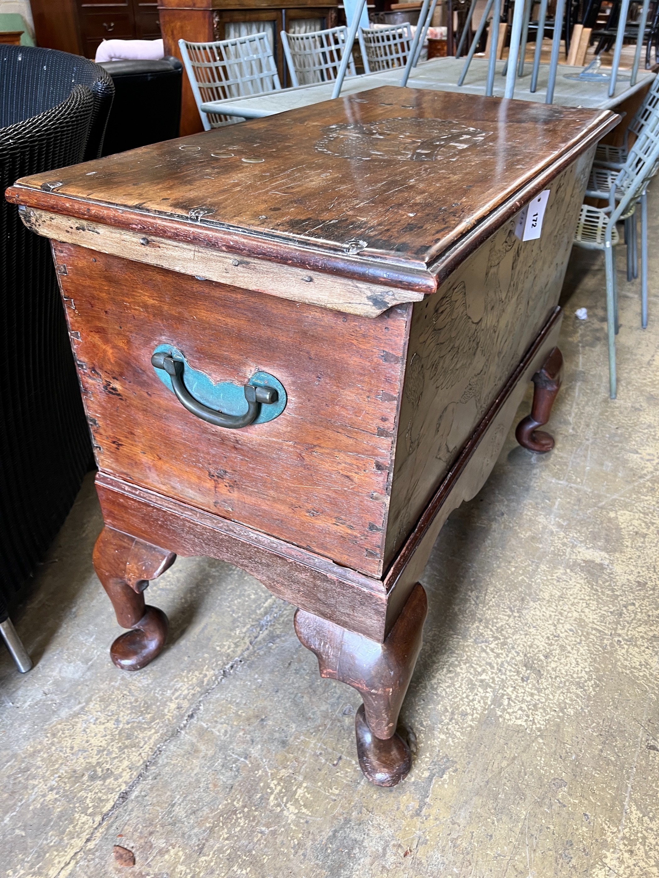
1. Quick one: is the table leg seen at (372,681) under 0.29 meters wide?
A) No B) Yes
B
